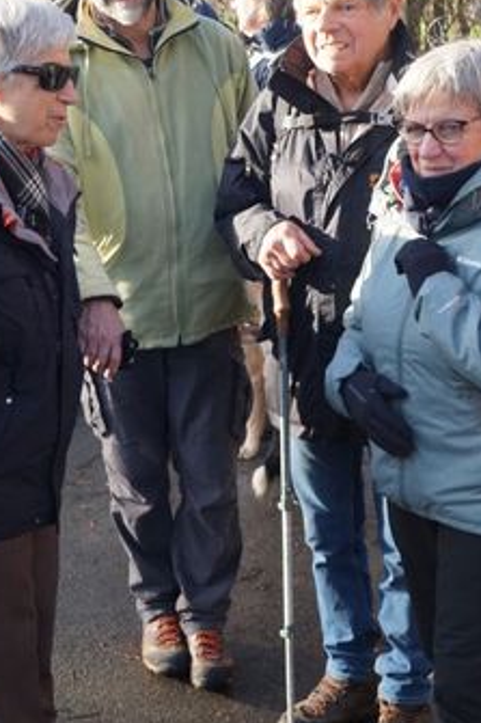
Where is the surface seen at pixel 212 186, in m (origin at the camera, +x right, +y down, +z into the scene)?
(-0.09, -0.55, 3.29)

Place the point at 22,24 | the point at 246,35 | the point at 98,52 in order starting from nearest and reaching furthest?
the point at 22,24 → the point at 98,52 → the point at 246,35

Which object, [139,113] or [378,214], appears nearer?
[378,214]

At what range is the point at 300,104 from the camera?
2.81 m

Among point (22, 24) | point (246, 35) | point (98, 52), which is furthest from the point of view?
point (246, 35)

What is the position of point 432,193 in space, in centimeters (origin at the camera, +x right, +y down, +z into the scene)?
(42, -37, 228)

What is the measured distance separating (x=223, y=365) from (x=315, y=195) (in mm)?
781

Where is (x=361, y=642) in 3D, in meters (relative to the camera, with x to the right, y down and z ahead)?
(0.36, 0.82, 3.23)

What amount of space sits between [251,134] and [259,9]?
2.70m

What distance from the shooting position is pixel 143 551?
356 centimetres

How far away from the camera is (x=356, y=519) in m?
3.16

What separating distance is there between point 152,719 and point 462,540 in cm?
142

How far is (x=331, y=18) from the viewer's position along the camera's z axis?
104 inches

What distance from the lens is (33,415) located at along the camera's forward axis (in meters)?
2.58

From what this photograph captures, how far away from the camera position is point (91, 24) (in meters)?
3.10

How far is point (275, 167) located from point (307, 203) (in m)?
0.16

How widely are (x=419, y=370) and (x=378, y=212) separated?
1.40ft

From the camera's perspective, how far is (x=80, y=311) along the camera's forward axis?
289 cm

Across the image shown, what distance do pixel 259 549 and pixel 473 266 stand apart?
96.0 inches

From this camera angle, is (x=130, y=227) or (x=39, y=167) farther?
(x=130, y=227)

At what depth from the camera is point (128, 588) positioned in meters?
4.16

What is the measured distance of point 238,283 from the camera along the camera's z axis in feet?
11.2
